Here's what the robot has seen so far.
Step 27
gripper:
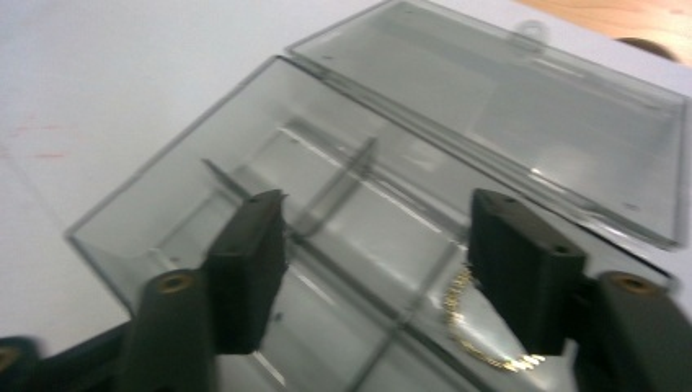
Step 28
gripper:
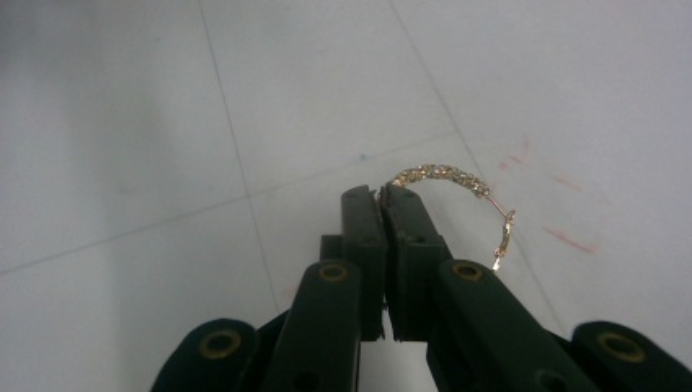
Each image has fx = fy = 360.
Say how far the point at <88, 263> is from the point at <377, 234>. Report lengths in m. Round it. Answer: 0.12 m.
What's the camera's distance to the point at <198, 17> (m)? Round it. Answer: 0.18 m.
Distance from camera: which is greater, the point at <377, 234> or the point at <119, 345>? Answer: The point at <119, 345>.
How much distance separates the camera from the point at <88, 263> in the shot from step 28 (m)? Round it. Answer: 0.14 m.
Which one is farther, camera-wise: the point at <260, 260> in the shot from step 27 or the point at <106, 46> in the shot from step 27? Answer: The point at <106, 46> in the shot from step 27.
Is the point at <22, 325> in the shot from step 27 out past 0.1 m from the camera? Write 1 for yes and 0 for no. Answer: 1
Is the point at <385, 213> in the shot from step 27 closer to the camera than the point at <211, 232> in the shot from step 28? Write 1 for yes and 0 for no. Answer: 0
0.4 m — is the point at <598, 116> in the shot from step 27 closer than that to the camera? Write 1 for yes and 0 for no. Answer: 1
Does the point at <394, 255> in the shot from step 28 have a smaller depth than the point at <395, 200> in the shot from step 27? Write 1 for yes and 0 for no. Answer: 1
